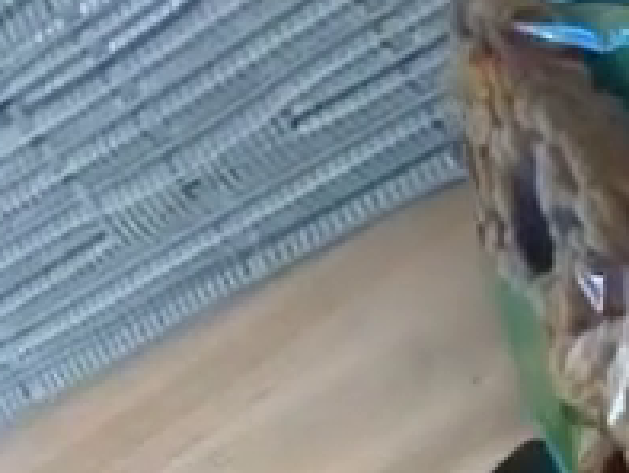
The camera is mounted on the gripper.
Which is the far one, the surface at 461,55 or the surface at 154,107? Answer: The surface at 154,107.
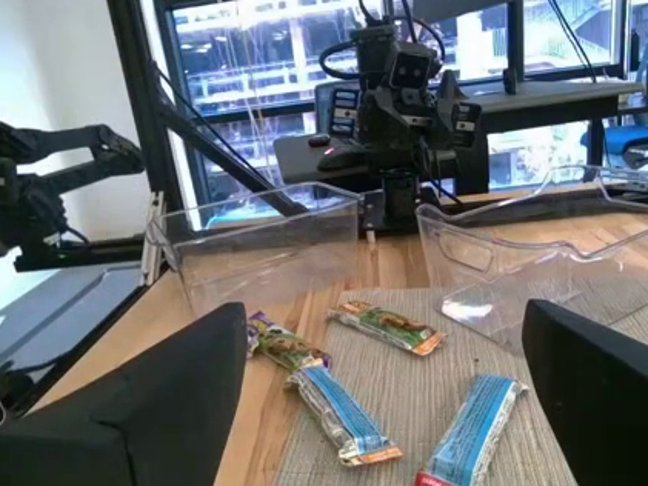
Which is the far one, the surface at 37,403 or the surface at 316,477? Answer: The surface at 37,403.
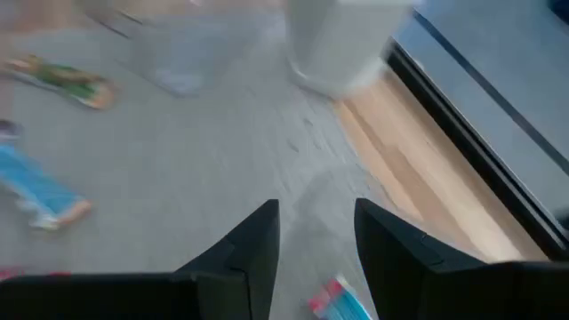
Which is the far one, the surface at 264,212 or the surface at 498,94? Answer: The surface at 498,94.
